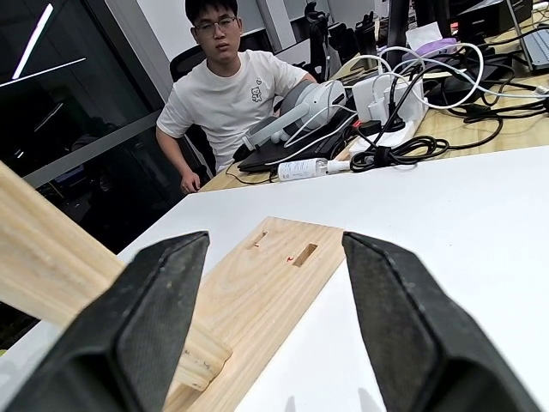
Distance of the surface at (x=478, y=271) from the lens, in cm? 22.3
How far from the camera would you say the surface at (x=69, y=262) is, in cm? 13.1
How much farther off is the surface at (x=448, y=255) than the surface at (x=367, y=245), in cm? 16.5
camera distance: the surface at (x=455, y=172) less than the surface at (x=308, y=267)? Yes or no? No.
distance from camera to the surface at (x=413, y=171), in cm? 38.3
